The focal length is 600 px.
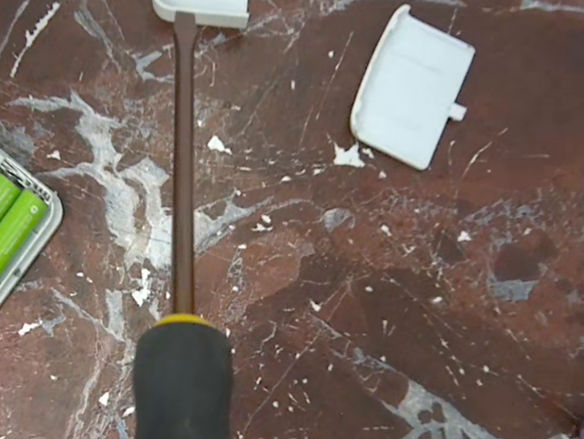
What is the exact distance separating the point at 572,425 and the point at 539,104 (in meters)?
0.115

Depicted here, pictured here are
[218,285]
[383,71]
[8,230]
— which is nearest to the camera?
[8,230]

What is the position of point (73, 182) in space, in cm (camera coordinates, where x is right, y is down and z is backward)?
(-8.2, -1.3, -22.1)

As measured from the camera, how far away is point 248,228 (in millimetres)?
232

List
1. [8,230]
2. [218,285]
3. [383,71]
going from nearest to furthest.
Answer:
[8,230] < [218,285] < [383,71]

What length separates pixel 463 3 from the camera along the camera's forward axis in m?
0.269

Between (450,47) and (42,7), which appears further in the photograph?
(450,47)

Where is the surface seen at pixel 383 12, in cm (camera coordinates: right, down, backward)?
(3.2, -7.2, -26.1)

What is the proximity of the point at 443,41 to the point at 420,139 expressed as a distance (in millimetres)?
37

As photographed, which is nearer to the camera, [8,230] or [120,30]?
[8,230]

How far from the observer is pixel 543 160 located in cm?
26.2

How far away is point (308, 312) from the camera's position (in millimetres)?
229

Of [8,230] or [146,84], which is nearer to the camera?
[8,230]

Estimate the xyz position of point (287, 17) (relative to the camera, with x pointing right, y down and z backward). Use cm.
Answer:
(-0.5, -7.1, -25.3)

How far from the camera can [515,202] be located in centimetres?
25.6

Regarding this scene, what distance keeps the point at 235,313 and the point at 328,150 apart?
0.225ft

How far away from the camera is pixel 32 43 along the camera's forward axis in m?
0.229

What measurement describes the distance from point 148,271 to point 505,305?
5.30 inches

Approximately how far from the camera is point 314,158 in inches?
9.56

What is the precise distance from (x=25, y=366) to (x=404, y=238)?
14.9 cm

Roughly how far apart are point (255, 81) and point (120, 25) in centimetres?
5.5

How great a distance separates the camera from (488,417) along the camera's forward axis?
9.27 inches

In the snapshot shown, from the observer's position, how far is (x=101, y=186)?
0.223 metres
